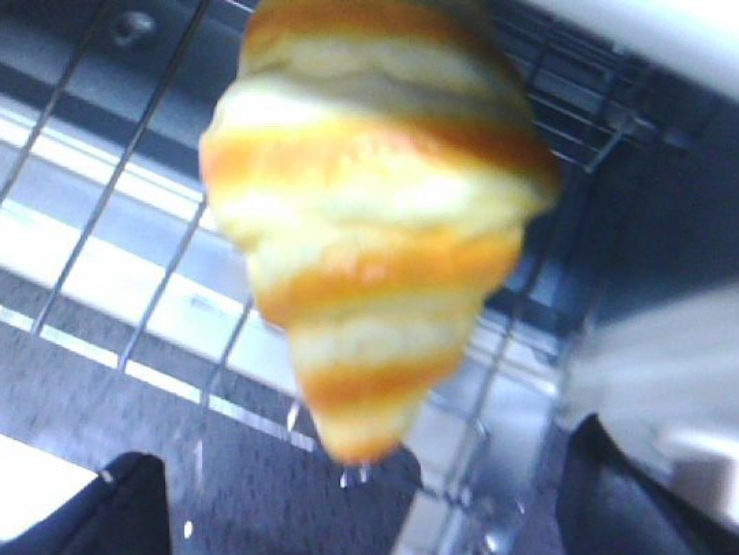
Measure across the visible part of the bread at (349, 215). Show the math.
True size: about 7.1 cm
Opposite edges: (248, 264), (531, 129)
Apparent size = sqrt((531 - 248)^2 + (264 - 129)^2) = 314 px
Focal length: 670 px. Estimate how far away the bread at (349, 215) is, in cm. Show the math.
Depth = focal length * true size / apparent size = 670 * 7.1 / 314 = 15.1 cm
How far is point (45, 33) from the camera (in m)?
0.22
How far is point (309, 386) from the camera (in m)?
0.16
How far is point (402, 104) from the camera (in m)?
0.14
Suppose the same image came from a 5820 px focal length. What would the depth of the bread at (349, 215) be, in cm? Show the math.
Depth = focal length * true size / apparent size = 5820 * 7.1 / 314 = 131.6 cm
